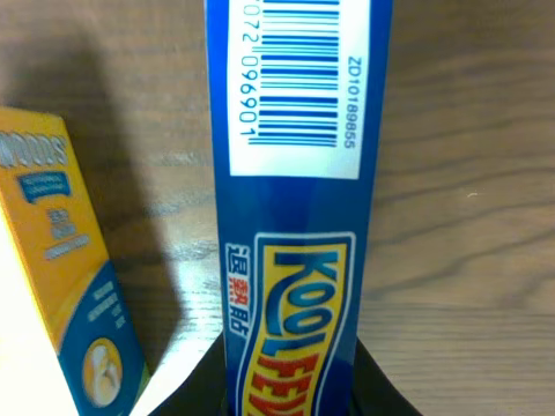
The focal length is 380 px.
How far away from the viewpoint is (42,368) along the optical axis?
13.8cm

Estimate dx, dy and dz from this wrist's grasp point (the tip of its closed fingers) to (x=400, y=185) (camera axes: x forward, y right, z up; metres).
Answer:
(0.083, 0.057, 0.045)

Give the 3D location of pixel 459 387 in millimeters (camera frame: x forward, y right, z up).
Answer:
(191, 94, -93)

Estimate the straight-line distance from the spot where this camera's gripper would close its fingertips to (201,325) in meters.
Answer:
0.109

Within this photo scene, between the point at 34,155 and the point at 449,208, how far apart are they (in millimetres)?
184

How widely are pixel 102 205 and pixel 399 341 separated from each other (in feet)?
0.537

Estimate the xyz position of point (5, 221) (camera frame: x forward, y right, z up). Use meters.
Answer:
(0.132, -0.095, -0.005)

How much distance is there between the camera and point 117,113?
0.180 metres

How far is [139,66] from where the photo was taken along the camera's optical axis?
176 mm

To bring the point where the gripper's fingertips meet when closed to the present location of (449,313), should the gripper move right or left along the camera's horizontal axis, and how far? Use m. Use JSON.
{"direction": "right", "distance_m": 0.084}

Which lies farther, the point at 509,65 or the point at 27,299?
the point at 509,65

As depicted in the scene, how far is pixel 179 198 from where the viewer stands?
18.4cm

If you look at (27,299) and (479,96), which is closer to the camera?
(27,299)

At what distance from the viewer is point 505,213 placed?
0.177m

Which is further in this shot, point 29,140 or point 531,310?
point 531,310

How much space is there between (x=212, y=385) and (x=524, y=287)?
0.180 meters

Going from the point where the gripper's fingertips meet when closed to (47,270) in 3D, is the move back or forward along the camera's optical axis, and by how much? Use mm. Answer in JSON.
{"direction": "forward", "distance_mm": 49}

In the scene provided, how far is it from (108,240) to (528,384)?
226 mm

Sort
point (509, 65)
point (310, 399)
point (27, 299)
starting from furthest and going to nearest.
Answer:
point (509, 65) > point (27, 299) > point (310, 399)

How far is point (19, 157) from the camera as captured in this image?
0.145 metres

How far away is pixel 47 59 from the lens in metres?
0.178

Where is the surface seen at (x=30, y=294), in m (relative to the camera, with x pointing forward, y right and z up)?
(0.135, -0.088, -0.031)

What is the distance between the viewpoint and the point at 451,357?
189 mm

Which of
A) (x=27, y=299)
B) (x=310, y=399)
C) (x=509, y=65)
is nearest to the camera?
(x=310, y=399)

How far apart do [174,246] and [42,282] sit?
0.060 m

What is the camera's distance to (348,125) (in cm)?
4.9

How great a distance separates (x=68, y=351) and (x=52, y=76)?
12.5cm
